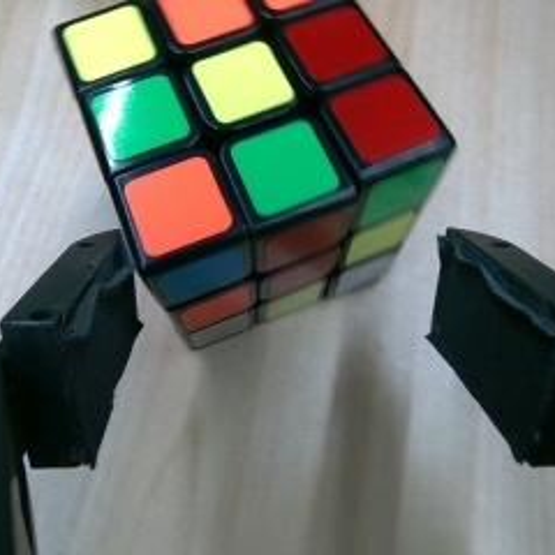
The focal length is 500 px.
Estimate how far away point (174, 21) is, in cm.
8.3
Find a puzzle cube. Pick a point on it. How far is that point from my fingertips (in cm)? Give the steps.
Where the fingertips would meet: at (297, 306), depth ≈ 11.2 cm
Puzzle cube: at (274, 144), depth ≈ 7.5 cm
Ahead = object depth - fingertip depth = 7.5 - 11.2 = -3.7 cm
Right of the fingertips ≈ -0.7 cm
Down from the fingertips ≈ -2.6 cm
Distance = sqrt(ahead^2 + right^2 + down^2) = sqrt((-3.7)^2 + (-0.7)^2 + (-2.6)^2) = 4.6 cm
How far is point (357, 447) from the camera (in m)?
0.12
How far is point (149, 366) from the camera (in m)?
0.13
